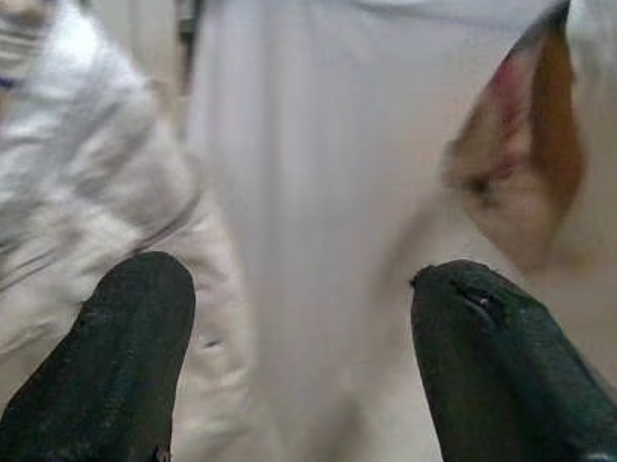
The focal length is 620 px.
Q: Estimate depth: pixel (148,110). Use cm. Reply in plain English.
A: Close to 31.3 centimeters.
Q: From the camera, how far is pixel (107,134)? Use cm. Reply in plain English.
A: Approximately 30.6 centimeters.
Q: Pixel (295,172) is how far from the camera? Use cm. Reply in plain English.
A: Looks like 56.8 centimeters.
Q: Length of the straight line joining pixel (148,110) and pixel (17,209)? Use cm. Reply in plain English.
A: It comes to 8.4 centimeters.
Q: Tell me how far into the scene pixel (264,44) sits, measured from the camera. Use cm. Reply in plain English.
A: 53.5 centimeters or so.
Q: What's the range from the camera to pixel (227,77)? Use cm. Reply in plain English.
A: Its depth is about 56.0 centimeters.
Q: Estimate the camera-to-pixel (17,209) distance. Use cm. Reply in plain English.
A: I'd estimate 30.2 centimeters.
